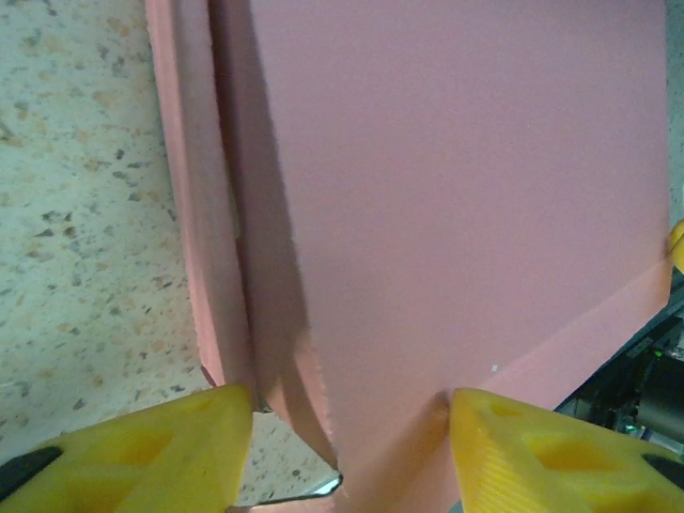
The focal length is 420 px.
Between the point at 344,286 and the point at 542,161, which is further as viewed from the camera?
the point at 542,161

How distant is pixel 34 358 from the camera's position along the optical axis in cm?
9.0

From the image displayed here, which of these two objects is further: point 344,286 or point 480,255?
point 480,255

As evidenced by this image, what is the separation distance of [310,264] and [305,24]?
0.154 ft

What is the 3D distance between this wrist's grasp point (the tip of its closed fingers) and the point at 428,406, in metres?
0.023

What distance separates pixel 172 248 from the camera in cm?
10.3

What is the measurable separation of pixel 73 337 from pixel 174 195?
40 millimetres

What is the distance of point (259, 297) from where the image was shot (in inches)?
3.61

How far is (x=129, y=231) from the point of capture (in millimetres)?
97

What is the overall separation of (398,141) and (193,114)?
4.6 centimetres

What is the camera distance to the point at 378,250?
0.095 m

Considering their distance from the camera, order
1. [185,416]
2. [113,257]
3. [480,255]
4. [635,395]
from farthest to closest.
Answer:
1. [635,395]
2. [480,255]
3. [113,257]
4. [185,416]

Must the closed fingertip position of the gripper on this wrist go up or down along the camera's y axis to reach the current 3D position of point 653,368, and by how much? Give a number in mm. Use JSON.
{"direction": "down", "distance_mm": 57}

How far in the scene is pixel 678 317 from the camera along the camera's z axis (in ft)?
1.359

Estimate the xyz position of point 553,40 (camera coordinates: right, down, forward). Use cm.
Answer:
(7.0, -7.1, 13.6)

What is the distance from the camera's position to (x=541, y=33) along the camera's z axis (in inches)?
5.17

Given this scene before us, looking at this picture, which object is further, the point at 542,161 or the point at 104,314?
the point at 542,161

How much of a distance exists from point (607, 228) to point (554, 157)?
53mm

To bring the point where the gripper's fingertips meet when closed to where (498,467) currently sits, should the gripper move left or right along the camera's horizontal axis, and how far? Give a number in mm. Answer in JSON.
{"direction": "right", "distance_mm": 23}

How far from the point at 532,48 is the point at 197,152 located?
11.0 cm

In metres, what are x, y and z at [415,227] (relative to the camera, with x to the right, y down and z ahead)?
(0.018, -0.007, 0.103)

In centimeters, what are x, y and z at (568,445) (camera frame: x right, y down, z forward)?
(3.8, 3.2, 6.9)

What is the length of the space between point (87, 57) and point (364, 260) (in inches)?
2.81

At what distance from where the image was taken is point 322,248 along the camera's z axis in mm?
86

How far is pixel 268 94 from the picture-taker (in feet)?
0.256

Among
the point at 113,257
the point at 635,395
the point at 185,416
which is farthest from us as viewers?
the point at 635,395

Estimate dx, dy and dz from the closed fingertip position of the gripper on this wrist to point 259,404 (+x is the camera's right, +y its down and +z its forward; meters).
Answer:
(-0.021, 0.002, 0.008)
